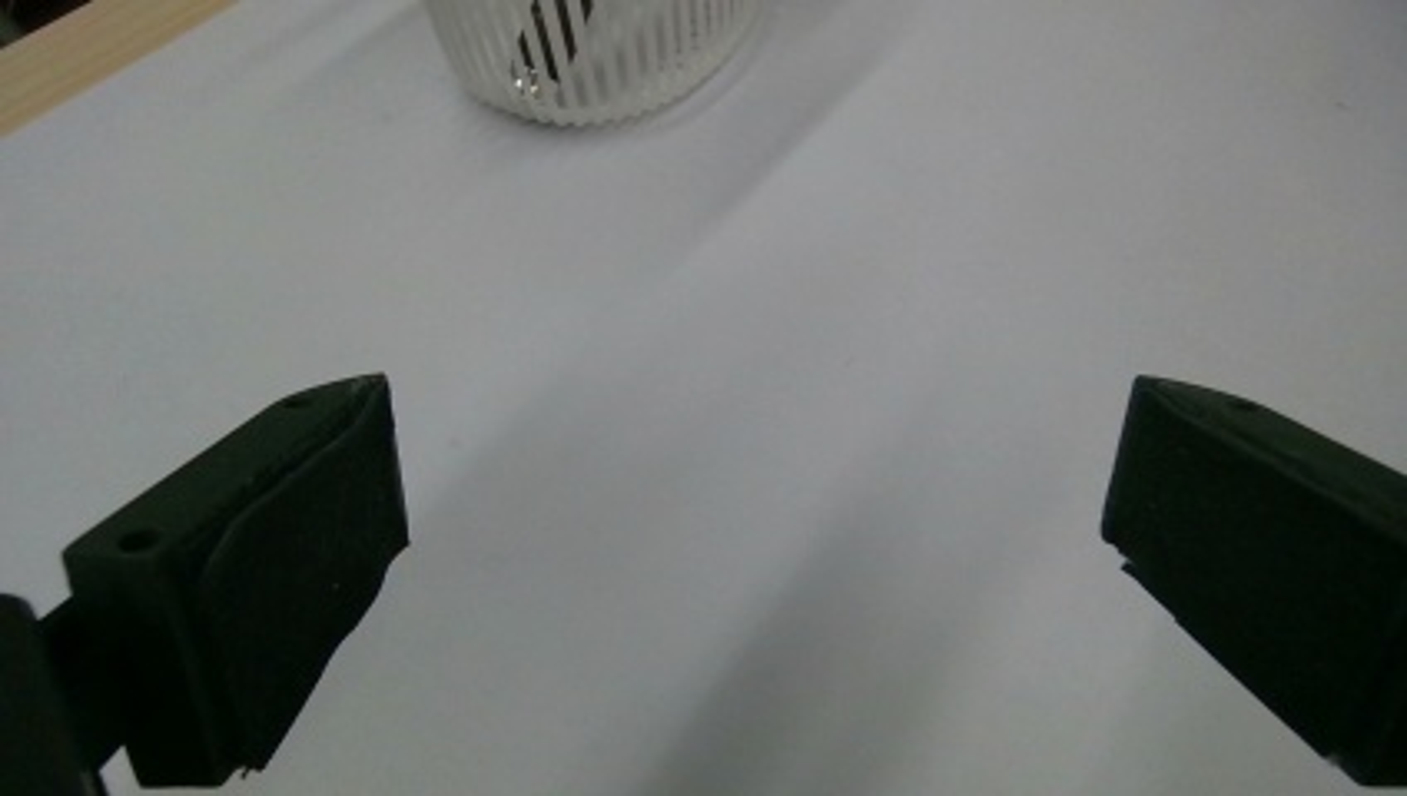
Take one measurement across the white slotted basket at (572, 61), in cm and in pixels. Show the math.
True span: about 9.2 cm
Edge pixels: (452, 63), (721, 63)
Span in the image = 721 - 452 = 269 px
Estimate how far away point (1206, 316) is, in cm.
20.4
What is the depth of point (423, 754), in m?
0.153
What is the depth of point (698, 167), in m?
0.240
